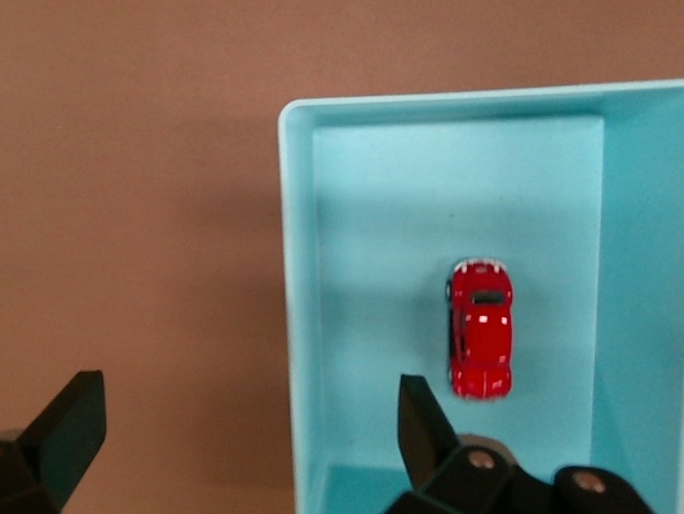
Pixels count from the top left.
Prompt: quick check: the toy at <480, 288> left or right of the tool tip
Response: Relative to my fingers, the toy at <480, 288> is on my right.

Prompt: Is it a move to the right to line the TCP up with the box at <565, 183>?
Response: yep

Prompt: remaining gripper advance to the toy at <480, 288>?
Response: In the gripper's forward direction, the gap from the tips to the toy at <480, 288> measures 19.9 cm.

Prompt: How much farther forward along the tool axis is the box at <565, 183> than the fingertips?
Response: Along where the gripper points, the separation between its tips and the box at <565, 183> is 22.1 cm.

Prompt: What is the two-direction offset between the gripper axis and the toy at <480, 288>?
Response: The sideways and vertical offset from the gripper's axis to the toy at <480, 288> is 15.3 cm to the right and 2.4 cm down.

